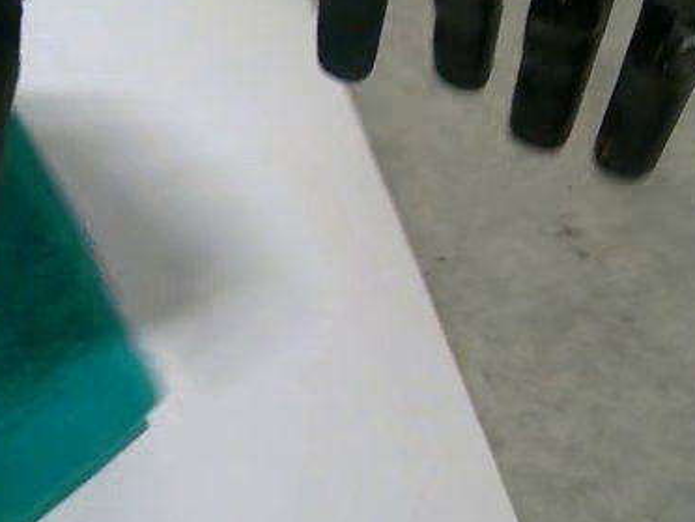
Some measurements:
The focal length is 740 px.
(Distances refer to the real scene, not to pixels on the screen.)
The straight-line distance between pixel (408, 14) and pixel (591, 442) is 0.332 m.
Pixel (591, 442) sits 0.540 m from the camera.
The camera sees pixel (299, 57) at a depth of 0.471 m.
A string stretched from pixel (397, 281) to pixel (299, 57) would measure 0.155 m.
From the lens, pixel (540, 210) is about 0.517 m away.
